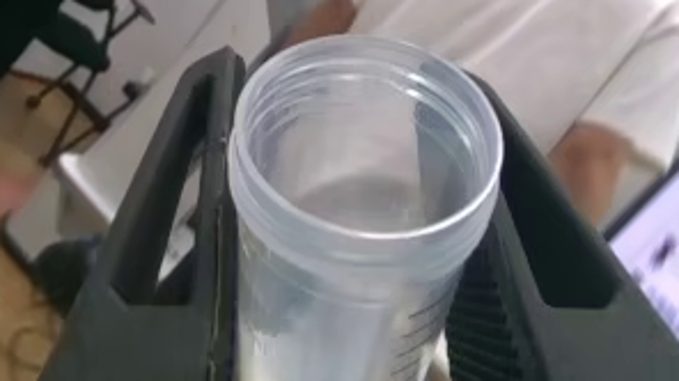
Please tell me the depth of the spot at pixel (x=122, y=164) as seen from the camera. 2.04 meters
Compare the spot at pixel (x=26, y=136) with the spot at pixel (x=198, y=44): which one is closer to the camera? The spot at pixel (x=198, y=44)
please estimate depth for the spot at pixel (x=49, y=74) 3.43 meters
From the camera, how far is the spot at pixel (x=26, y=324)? 1.82 meters
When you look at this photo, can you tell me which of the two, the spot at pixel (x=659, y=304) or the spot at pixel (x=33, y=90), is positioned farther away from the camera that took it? The spot at pixel (x=33, y=90)
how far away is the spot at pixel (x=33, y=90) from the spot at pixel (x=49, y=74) 0.25 meters
